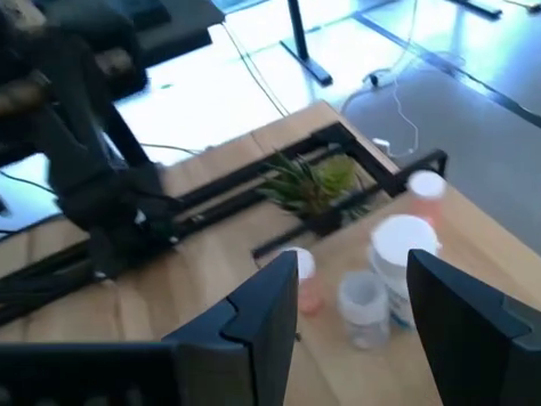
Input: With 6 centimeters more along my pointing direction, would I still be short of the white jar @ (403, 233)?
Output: yes
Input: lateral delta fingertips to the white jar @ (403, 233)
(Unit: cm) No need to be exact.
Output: About 4 centimeters to the right, I think.
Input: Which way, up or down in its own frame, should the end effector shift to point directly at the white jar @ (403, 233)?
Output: It's down in the gripper's frame.
